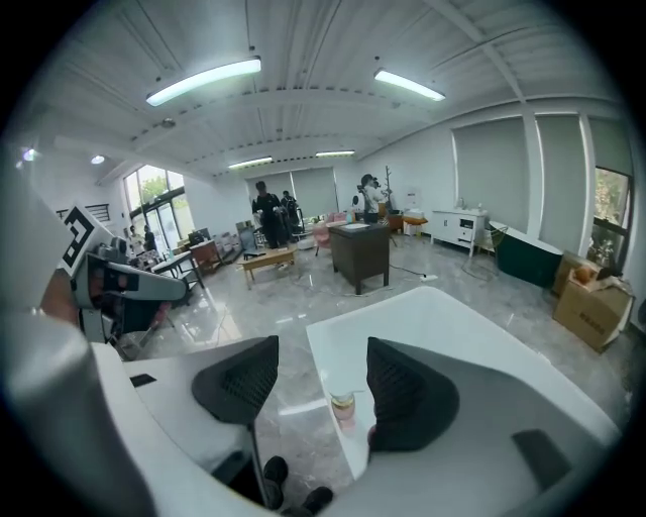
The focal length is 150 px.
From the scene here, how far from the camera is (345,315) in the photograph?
679mm

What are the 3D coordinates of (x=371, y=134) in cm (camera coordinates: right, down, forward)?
(142.8, -363.3, 357.4)

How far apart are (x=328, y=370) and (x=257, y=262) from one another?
2.073m

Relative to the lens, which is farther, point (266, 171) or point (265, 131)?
point (266, 171)

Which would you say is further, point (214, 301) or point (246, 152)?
point (246, 152)

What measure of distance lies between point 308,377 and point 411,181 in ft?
15.793

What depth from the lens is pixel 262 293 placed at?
2.192 m

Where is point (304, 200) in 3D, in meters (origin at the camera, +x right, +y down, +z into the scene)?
(-0.680, -2.182, 5.358)

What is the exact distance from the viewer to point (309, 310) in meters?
1.694

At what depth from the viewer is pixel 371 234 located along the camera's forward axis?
1589mm

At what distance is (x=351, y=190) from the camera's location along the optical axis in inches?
229.23

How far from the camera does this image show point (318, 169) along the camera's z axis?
511.1 centimetres

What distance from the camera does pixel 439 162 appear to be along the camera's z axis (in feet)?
8.836

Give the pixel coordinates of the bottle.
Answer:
(343, 408)

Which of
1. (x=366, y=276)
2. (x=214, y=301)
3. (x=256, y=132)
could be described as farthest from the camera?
(x=256, y=132)

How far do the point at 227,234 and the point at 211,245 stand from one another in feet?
5.243

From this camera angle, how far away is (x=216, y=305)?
6.502 ft

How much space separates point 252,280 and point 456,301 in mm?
2851

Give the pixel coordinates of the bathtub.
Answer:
[527,261]
